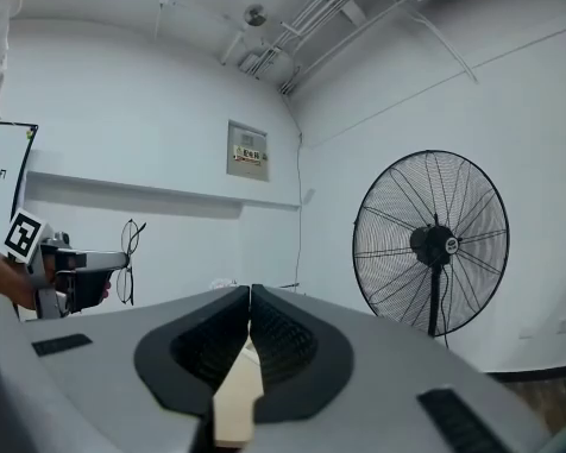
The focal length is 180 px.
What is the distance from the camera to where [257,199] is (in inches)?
62.97

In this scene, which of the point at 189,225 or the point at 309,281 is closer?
the point at 189,225

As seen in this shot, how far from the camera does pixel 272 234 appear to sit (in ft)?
5.859

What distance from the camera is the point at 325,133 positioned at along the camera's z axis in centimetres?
182.4

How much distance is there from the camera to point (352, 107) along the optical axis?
5.128ft

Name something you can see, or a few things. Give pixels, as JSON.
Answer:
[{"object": "glasses", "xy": [127, 252]}]

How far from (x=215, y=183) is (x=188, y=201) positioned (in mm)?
275

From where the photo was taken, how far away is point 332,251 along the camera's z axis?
1.836 metres

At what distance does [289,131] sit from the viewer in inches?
79.17

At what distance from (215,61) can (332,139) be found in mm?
1610

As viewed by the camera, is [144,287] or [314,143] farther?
[314,143]

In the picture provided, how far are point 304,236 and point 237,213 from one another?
0.847m

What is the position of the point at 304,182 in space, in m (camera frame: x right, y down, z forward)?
(0.263, -0.506, 2.051)

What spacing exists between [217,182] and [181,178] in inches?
11.40

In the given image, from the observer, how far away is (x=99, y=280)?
0.183m

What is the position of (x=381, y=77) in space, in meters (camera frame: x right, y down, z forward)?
(1.012, -1.377, 1.305)

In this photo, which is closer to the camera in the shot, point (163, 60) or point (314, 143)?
point (163, 60)

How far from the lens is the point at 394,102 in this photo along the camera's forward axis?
1.276 metres
